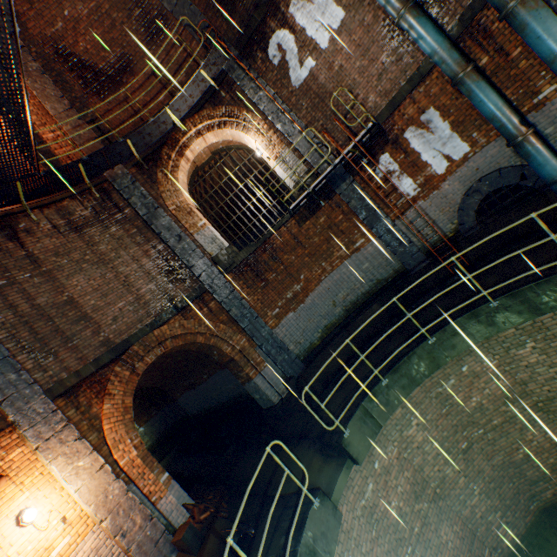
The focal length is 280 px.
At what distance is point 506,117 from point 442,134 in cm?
153

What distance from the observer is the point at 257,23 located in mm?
8641

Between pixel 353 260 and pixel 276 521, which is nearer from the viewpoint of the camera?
pixel 276 521

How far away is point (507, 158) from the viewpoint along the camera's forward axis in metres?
7.18

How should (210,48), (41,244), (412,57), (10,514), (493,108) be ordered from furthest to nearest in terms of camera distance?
(210,48) > (41,244) > (412,57) > (493,108) > (10,514)

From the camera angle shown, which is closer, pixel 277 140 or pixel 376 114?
pixel 376 114

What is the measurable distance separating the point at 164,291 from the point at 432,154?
902cm

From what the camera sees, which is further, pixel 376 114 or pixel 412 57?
pixel 376 114

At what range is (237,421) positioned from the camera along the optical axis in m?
11.8

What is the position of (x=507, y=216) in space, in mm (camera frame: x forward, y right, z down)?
(7531, 6202, -1683)

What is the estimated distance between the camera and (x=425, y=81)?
7.33 m

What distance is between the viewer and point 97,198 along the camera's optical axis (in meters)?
9.11

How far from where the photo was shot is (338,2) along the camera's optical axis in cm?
753

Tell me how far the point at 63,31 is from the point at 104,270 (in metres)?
7.87

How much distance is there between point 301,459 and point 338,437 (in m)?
1.31

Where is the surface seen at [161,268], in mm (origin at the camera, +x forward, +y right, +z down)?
(9102, -3826, -327)

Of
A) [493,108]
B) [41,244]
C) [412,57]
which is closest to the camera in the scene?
[493,108]

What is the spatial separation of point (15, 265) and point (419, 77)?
11.6 metres

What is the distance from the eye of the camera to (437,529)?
618cm

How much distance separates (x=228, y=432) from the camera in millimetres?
11805

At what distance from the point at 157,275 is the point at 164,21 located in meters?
8.49

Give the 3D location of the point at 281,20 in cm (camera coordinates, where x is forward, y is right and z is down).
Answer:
(841, 9, -780)

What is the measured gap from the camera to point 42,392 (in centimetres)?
597
